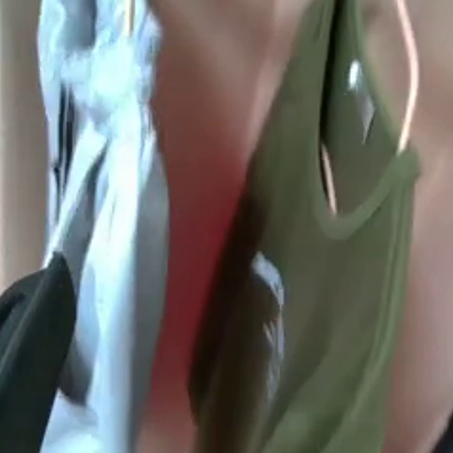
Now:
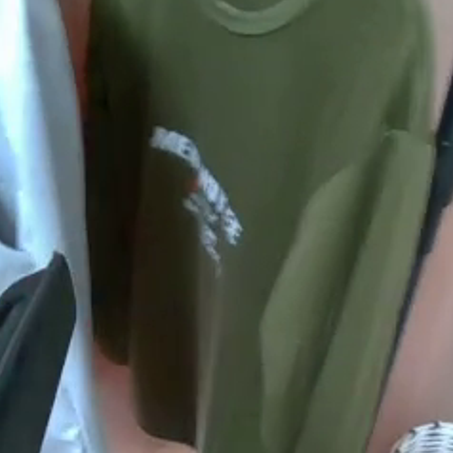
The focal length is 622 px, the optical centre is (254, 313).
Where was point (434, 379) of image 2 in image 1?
out of view
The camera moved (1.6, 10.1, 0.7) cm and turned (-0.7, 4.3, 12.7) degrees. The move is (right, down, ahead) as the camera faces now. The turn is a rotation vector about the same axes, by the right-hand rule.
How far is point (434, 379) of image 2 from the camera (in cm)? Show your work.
In image 1: out of view, so can't triangulate
Depth by eye ≈ 82.3 cm
